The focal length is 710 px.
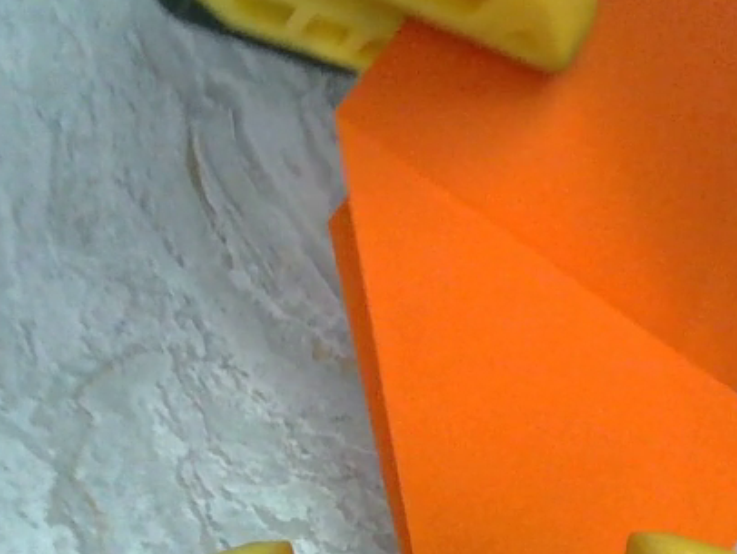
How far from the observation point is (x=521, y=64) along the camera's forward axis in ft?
0.42

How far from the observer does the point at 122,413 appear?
0.16m

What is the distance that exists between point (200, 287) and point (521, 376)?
82 millimetres

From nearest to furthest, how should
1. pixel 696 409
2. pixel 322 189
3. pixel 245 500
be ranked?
1. pixel 696 409
2. pixel 245 500
3. pixel 322 189

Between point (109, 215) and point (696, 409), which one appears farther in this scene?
point (109, 215)

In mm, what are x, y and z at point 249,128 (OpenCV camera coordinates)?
(-29, -37, 182)

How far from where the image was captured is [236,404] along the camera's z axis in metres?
0.15

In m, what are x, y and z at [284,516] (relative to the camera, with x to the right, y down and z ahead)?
(-0.017, 0.048, 0.144)

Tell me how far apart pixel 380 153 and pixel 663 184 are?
0.06 metres

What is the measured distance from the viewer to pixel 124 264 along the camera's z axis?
0.17m

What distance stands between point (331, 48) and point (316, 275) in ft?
0.17

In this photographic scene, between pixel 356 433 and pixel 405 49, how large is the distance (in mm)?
76

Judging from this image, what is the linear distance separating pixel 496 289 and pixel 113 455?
8.9 cm

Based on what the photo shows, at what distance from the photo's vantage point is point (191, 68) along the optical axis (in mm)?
192

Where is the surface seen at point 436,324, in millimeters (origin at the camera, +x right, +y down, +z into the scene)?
(11, 8, 116)

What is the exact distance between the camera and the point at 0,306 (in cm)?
17.1

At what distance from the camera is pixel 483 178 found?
0.12m

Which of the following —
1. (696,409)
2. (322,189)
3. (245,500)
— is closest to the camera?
(696,409)

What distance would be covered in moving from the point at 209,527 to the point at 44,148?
105mm

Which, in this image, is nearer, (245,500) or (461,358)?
(461,358)

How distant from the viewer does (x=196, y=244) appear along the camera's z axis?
0.17 m

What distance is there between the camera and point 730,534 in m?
0.11

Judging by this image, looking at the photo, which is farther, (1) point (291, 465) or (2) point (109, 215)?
(2) point (109, 215)
